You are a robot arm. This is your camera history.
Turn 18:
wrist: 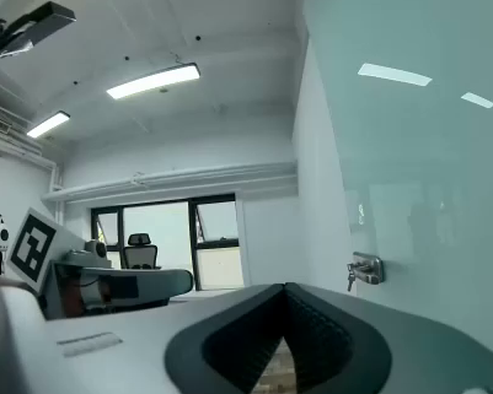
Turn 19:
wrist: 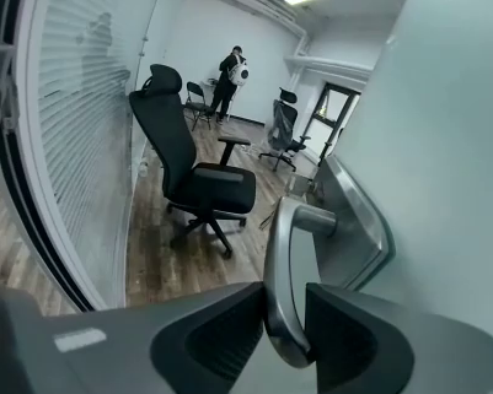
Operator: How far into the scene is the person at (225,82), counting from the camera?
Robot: approx. 10.4 feet
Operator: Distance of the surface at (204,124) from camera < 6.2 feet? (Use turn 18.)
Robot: no
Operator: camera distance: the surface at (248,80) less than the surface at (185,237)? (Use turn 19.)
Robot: no
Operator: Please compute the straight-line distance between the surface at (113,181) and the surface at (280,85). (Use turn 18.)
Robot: approx. 10.0 feet
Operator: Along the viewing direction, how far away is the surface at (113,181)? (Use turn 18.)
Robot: approx. 9.2 feet
